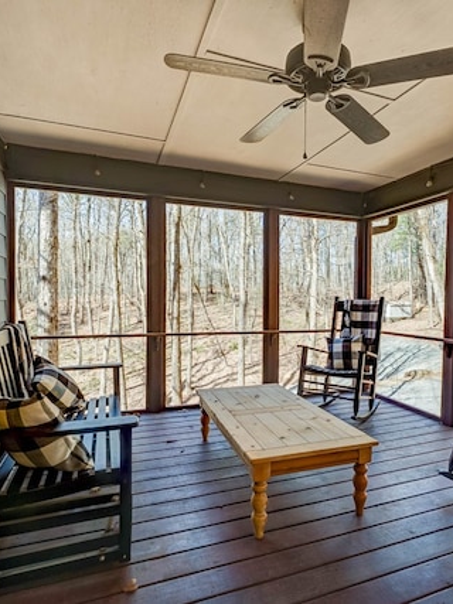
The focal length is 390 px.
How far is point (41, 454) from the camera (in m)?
1.607
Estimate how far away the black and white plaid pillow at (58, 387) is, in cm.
209.0
